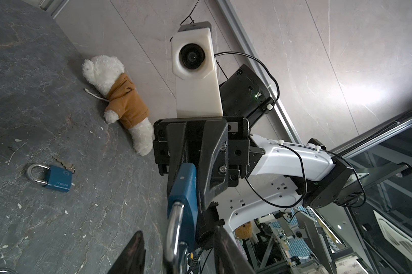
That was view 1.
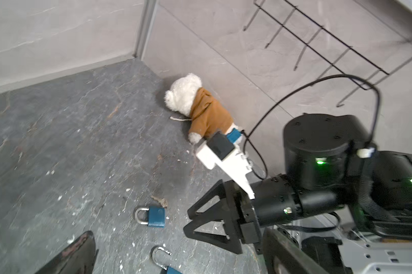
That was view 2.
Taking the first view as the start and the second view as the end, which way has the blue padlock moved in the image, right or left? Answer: Right.
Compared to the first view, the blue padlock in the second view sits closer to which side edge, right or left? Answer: Right.
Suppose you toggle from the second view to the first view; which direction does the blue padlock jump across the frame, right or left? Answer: Left.
